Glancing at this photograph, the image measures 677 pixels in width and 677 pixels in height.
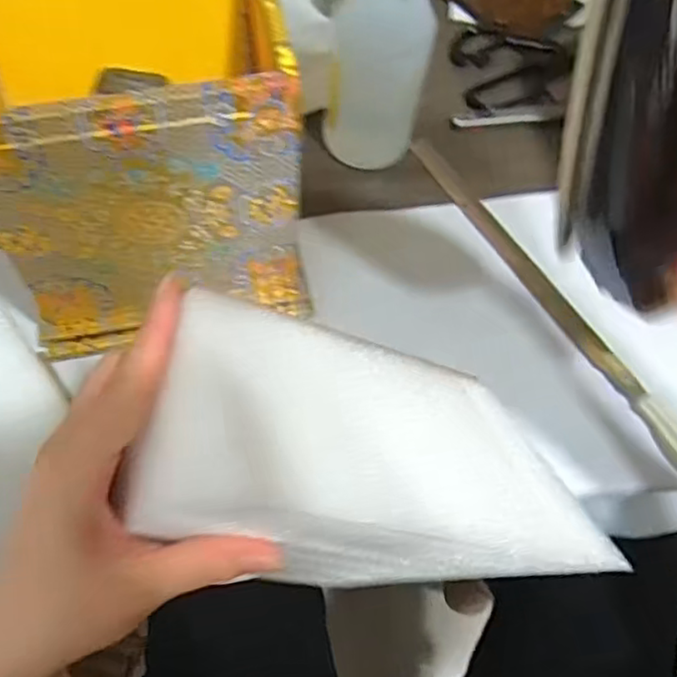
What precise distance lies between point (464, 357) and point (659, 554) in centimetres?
23.5

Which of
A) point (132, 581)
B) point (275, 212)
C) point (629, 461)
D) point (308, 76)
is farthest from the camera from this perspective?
point (308, 76)

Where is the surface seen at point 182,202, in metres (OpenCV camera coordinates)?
(-0.094, -0.080, 0.394)

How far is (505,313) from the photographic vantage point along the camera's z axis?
53.0 cm

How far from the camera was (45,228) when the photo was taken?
0.379 meters

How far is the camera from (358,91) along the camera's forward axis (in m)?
0.548

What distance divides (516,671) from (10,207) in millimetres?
525

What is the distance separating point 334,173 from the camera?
608 mm

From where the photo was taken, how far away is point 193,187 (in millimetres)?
385

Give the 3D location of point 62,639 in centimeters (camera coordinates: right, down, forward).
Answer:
(-10.8, 11.8, 23.9)

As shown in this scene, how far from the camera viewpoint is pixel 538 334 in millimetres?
522

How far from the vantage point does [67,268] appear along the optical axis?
0.419 meters

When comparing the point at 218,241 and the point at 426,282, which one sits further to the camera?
the point at 426,282

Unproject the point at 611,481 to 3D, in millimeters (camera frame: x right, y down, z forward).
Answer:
(202, 107, 492)

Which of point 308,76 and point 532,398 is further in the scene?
point 308,76

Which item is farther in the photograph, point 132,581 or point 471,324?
point 471,324

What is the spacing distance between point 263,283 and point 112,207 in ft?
0.461

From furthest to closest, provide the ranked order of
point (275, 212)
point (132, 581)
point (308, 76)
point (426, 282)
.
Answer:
point (308, 76) > point (426, 282) > point (275, 212) > point (132, 581)

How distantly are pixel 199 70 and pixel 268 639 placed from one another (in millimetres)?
423

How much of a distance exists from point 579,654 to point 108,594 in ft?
1.442

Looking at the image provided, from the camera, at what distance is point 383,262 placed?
0.558 m

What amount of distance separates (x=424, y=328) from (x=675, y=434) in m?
0.201

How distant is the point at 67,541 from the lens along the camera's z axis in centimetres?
23.7
